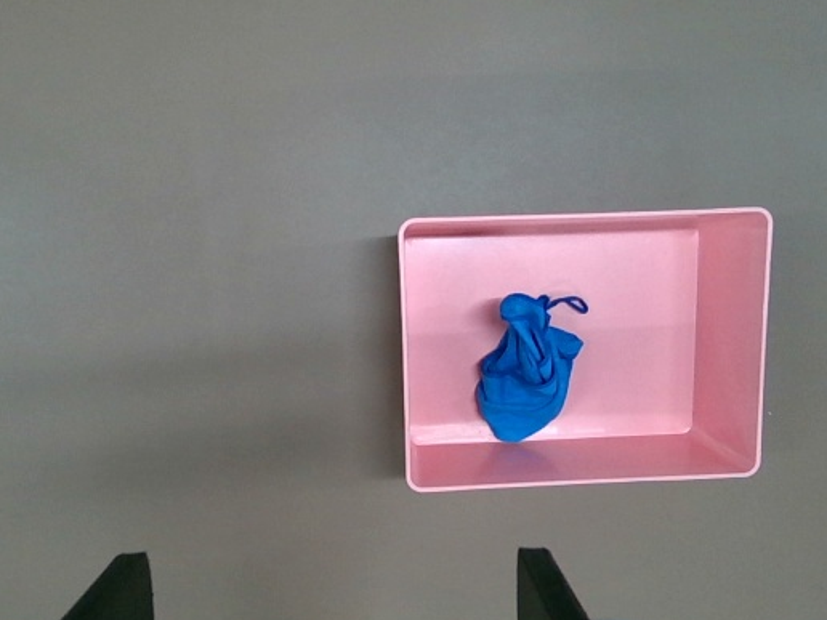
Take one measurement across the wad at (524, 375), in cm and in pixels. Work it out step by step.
Actual size: about 15.0 cm
Edge pixels: (505, 442), (547, 299)
Size in the image = sqrt((547 - 505)^2 + (442 - 299)^2) = 149 px
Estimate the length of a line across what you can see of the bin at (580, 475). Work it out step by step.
Actual size: about 33.1 cm
Edge pixels: (403, 355), (765, 342)
Size in the image = sqrt((765 - 403)^2 + (355 - 342)^2) = 362 px
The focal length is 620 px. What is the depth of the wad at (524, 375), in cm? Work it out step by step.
Depth = focal length * actual size / size in the image = 620 * 15.0 / 149 = 62.4 cm
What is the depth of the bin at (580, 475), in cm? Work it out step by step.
Depth = focal length * actual size / size in the image = 620 * 33.1 / 362 = 56.7 cm
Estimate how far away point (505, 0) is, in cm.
57.8
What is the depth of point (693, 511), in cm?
65.7
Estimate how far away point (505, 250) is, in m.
0.62
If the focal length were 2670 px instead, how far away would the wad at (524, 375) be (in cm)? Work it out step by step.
Depth = focal length * actual size / size in the image = 2670 * 15.0 / 149 = 268.8 cm
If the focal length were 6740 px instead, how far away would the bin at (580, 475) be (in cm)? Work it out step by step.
Depth = focal length * actual size / size in the image = 6740 * 33.1 / 362 = 616.3 cm
